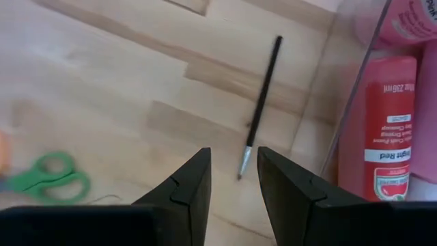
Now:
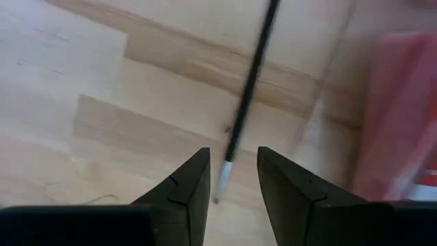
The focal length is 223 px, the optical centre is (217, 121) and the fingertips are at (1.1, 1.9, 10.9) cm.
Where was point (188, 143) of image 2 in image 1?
[220, 133]
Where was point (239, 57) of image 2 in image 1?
[255, 77]
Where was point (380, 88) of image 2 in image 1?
[342, 105]
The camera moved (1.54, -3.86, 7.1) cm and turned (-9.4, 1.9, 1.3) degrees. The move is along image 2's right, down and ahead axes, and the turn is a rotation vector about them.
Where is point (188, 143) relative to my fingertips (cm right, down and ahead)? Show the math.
In image 1: (220, 133)
Lens distortion: small
Corrected for the turn = (220, 133) rotated by (9.4, -1.9, -1.3) degrees = (212, 96)
Disparity in y = 96 - 143 = -47 px
Pixels from centre = 96 - 121 = -25 px
Depth = (focal length * move down - pixels from centre * move ahead) / disparity = (223 * (-3.86) - (-25) * 7.1) / (-47) = (-860.78 - (-177.5)) / (-47) = -683.28 / (-47) = 14.5 cm
Right of the camera = (x - centre x) * depth / focal length = (188 - 217) * 14.5 / 223 = -1.9 cm
Down from the camera = (y - centre y) * depth / focal length = (143 - 121) * 14.5 / 223 = 1.4 cm
Offset = (right, down, depth) - fingertips = (-1.9, 1.4, 14.5) - (1.1, 1.9, 10.9) = (-3.0, -0.5, 3.6) cm
Is that point where the fingertips would close? no
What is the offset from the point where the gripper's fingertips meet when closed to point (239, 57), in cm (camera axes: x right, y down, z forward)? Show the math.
In image 1: (255, 77)
Lens distortion: small
Corrected for the turn = (255, 77) rotated by (9.4, -1.9, -1.3) degrees = (248, 37)
Disparity in y = 37 - 57 = -20 px
Pixels from centre = 37 - 121 = -84 px
Depth = (focal length * move down - pixels from centre * move ahead) / disparity = (223 * (-3.86) - (-84) * 7.1) / (-20) = (-860.78 - (-596.4)) / (-20) = -264.38 / (-20) = 13.2 cm
Right of the camera = (x - centre x) * depth / focal length = (239 - 217) * 13.2 / 223 = 1.3 cm
Down from the camera = (y - centre y) * depth / focal length = (57 - 121) * 13.2 / 223 = -3.8 cm
Offset = (right, down, depth) - fingertips = (1.3, -3.8, 13.2) - (1.1, 1.9, 10.9) = (0.2, -5.7, 2.3) cm
Is that point where the fingertips would close? no
